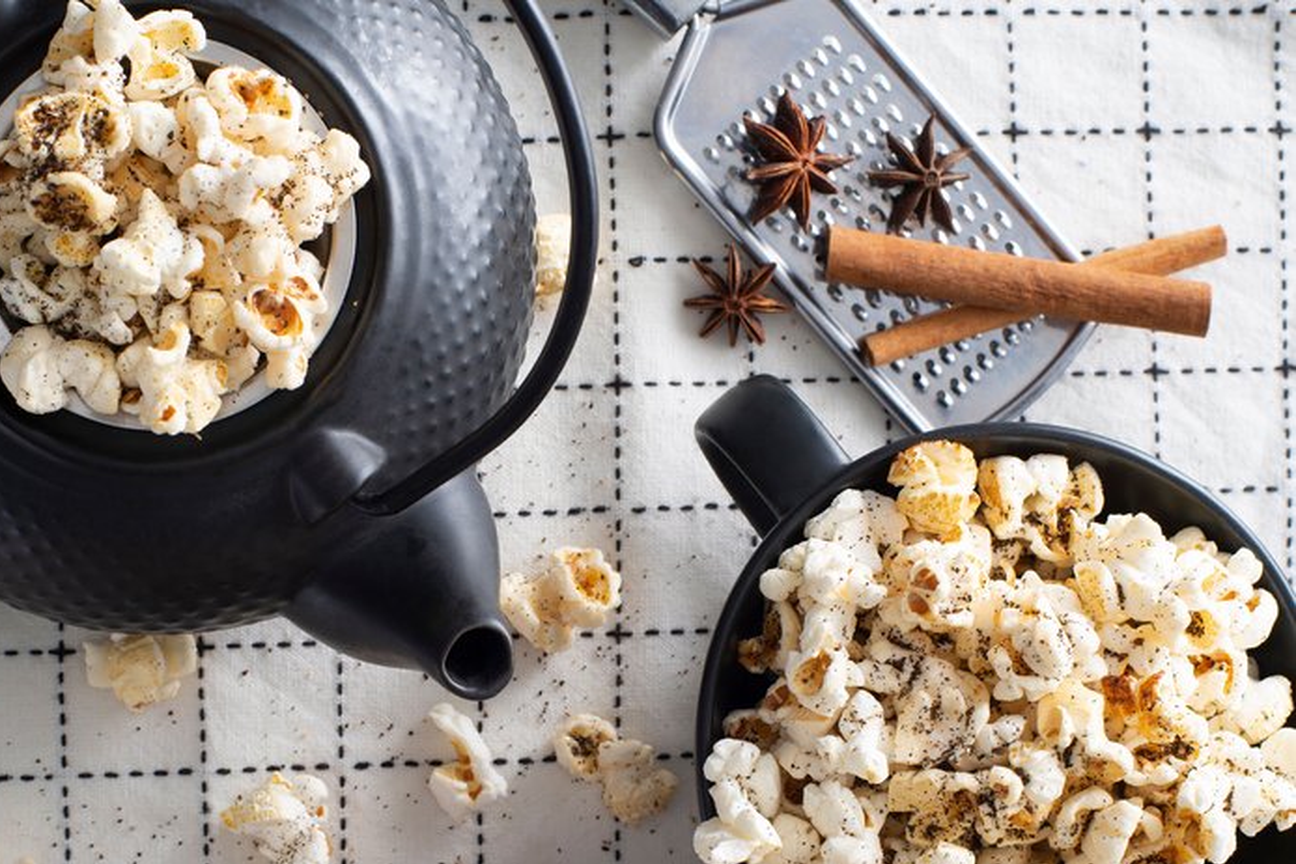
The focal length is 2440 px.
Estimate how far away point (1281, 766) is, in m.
0.476
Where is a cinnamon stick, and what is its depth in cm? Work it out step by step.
Pixel: (1016, 284)
Edge pixels: (830, 254), (1207, 310)
Apparent span = √((1207 − 830)² + (310 − 254)²) = 381 px
Physical span ≈ 8.2 cm
Depth = focal length × physical span / apparent span = 2440 × 8.2 / 381 = 52.5 cm
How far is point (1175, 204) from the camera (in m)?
0.545
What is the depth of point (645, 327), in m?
0.532
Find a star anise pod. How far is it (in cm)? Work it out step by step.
Pixel: (790, 161)
Edge pixels: (787, 94), (803, 228)
Apparent span = √((803 − 787)² + (228 − 94)²) = 135 px
Physical span ≈ 2.9 cm
Depth = focal length × physical span / apparent span = 2440 × 2.9 / 135 = 52.4 cm
